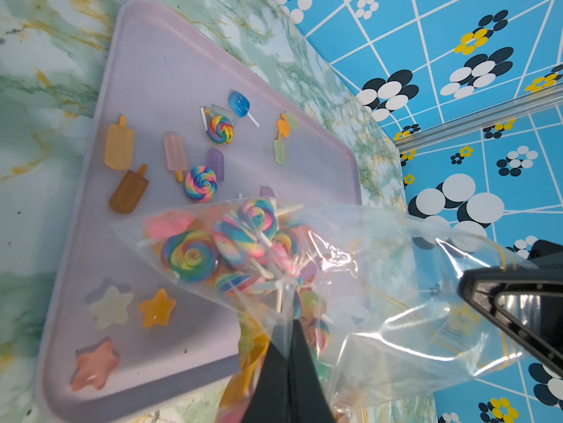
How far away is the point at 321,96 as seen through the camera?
0.403 m

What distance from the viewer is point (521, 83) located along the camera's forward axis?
55.4cm

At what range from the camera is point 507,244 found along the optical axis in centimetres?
59.8

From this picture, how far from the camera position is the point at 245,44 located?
0.276 m

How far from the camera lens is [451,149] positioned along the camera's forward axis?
2.326 feet

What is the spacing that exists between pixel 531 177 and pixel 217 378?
80.9 cm

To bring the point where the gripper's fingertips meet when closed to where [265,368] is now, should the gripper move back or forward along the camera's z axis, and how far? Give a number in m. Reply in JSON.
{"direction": "back", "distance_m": 0.029}

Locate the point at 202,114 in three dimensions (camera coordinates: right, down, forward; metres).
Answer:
(-0.072, -0.084, 0.214)

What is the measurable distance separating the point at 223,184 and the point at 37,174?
0.121 metres

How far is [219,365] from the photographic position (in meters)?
0.194

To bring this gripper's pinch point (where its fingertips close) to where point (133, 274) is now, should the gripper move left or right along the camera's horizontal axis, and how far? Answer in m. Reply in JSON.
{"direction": "left", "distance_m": 0.098}

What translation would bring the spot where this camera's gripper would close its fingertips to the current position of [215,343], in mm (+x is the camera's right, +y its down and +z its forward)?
(-54, 53, 98)

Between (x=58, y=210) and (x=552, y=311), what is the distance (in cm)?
29.3

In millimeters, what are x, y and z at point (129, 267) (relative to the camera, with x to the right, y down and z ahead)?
(-99, 34, 157)

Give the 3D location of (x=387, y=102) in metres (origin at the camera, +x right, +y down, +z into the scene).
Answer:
(0.280, -0.272, 0.613)

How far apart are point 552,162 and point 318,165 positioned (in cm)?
63.6

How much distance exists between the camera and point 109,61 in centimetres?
15.4

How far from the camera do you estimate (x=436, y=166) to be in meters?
0.732

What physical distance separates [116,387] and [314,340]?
12.4 centimetres

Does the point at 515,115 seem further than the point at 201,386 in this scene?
Yes

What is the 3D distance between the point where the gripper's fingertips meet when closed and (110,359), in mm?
118

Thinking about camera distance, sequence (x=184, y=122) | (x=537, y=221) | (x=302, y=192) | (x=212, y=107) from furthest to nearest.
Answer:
(x=537, y=221)
(x=302, y=192)
(x=212, y=107)
(x=184, y=122)

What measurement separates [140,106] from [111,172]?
0.054m

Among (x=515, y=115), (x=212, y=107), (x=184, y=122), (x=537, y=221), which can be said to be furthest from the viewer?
(x=515, y=115)

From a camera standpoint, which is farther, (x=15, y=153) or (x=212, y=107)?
(x=212, y=107)

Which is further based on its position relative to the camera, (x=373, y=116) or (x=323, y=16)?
(x=373, y=116)

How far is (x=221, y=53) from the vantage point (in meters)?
0.233
